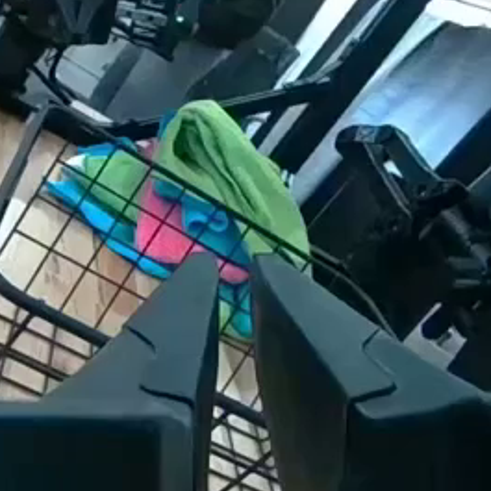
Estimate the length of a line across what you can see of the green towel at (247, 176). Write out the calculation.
Real span ≈ 16.8 cm
Edges: (171, 122), (301, 214)
Apparent span = √((301 − 171)² + (214 − 122)²) = 159 px
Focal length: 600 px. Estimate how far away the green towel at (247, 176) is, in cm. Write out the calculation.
Depth = focal length × real span / apparent span = 600 × 16.8 / 159 = 63.4 cm
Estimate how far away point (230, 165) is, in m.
0.58
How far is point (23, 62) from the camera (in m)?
0.69
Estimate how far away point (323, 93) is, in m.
0.76
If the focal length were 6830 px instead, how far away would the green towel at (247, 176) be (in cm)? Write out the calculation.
Depth = focal length × real span / apparent span = 6830 × 16.8 / 159 = 721.7 cm
